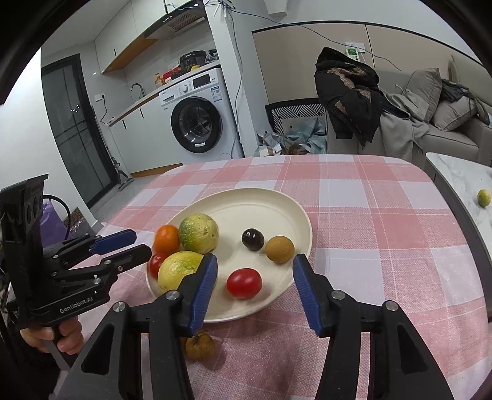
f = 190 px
<question>Can you tell whether the dark round fruit located at column 251, row 238 is broader than 6cm? (yes/no)</question>
<answer>No.</answer>
<question>Can you tell whether the small brown-yellow fruit located at column 279, row 249 is broader than 1cm? (yes/no)</question>
<answer>Yes.</answer>
<question>Tell me the distance from the camera to the green-mottled fruit located at column 199, row 231.</question>
<answer>Approximately 19.8cm.</answer>
<question>Okay, the small brown-yellow fruit located at column 279, row 249 versus the large pale yellow fruit located at column 180, row 264: which one's closer to the camera?</question>
<answer>The large pale yellow fruit.</answer>
<question>Which is closer to where the photo was taken from, the dark round fruit located at column 251, row 238 or the cream plate located at column 265, row 210?</question>
<answer>The dark round fruit.</answer>
